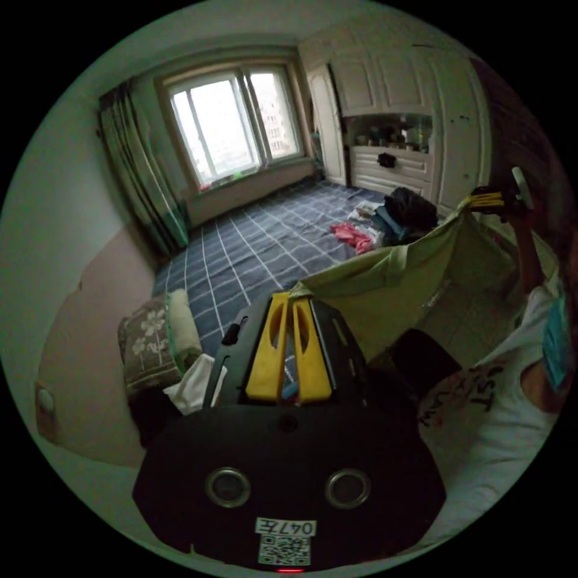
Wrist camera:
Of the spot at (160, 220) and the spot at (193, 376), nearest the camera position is the spot at (193, 376).
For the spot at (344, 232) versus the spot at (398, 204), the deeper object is the spot at (344, 232).
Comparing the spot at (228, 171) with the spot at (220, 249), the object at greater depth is the spot at (228, 171).
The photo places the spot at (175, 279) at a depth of 1.43m.
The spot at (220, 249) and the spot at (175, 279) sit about 0.54m from each other.
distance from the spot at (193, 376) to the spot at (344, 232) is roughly 1.44m
